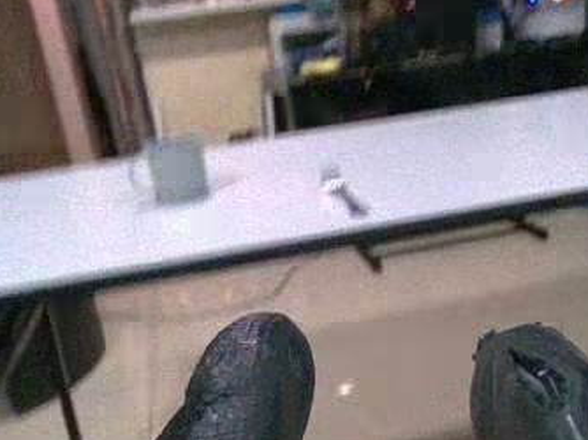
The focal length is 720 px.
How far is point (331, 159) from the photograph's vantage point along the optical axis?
41.17 inches

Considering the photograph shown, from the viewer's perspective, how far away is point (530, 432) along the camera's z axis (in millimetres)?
74

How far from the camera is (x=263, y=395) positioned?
0.242 ft

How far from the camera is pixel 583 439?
0.065m

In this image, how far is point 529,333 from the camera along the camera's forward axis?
8.6 centimetres

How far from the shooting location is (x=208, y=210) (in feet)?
2.851

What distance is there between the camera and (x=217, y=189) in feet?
3.157

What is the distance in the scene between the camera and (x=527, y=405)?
0.074 m

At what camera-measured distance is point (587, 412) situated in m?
0.067
